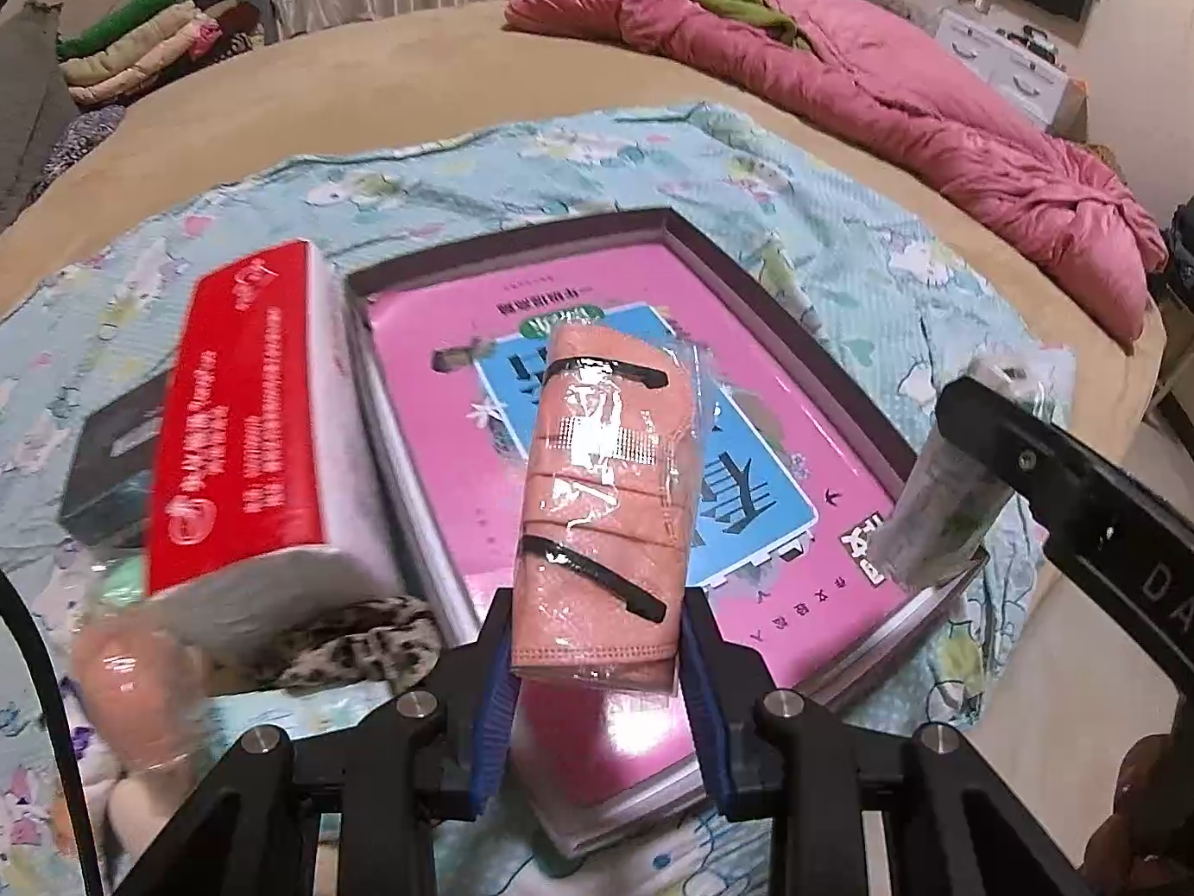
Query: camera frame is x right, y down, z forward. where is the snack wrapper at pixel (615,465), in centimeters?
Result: 0.3, 0.0, 12.0
